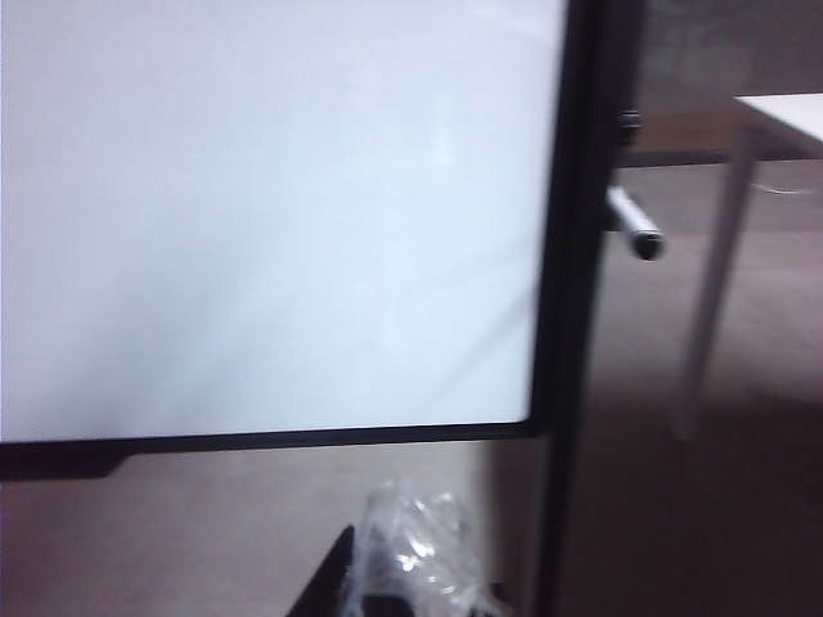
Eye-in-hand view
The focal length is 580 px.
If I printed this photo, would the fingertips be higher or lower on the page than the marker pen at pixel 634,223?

lower

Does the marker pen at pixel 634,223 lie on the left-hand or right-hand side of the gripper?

right

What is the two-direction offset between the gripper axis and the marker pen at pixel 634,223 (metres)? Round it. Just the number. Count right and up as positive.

(0.14, -0.07)

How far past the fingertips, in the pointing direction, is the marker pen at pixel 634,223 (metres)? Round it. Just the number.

0.28

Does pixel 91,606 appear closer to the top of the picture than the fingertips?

no

